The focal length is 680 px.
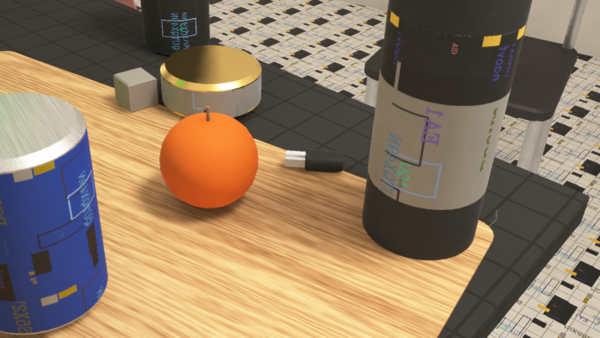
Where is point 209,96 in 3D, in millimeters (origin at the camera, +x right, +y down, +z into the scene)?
(-72, -58, 541)

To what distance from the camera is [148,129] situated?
0.545 metres

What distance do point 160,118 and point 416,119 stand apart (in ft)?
0.843

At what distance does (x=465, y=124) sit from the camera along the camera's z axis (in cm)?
37.4

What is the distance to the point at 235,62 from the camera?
577mm

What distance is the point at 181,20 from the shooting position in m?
0.643

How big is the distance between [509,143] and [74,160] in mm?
2061

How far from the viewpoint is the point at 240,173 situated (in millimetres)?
434

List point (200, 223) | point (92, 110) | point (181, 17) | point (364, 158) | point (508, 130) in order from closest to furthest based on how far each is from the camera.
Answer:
point (200, 223)
point (364, 158)
point (92, 110)
point (181, 17)
point (508, 130)

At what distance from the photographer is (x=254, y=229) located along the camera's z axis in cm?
44.6

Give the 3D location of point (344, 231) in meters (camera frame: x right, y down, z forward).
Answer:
(0.029, 0.041, 0.449)

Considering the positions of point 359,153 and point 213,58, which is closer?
point 359,153

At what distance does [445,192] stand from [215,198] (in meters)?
0.145

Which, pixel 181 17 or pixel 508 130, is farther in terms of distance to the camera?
pixel 508 130

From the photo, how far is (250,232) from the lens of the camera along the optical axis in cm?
44.3

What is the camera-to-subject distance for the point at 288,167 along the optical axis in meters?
0.509

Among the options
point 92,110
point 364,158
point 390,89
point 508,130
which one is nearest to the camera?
point 390,89

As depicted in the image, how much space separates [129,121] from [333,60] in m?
2.201

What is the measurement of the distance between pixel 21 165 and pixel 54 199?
0.025m

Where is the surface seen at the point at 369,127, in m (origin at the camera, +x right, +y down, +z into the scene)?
(0.059, -0.035, 0.570)

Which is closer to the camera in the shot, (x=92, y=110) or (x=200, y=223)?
(x=200, y=223)

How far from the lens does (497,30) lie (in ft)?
1.135
